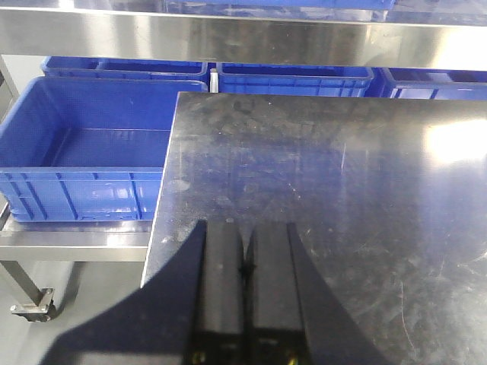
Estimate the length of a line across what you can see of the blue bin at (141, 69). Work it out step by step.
Real span: about 47.6 cm
Edges: (41, 65), (208, 73)
Span in pixels = sqrt((208 - 41)^2 + (73 - 65)^2) = 167 px
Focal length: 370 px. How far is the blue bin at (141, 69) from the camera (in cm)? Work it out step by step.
Distance = focal length * real span / span in pixels = 370 * 47.6 / 167 = 105.5 cm
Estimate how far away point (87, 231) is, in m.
0.784
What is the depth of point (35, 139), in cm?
92.5
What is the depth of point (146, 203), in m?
0.783
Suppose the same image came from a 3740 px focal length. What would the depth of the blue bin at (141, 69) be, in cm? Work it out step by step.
Distance = focal length * real span / span in pixels = 3740 * 47.6 / 167 = 1066.0 cm
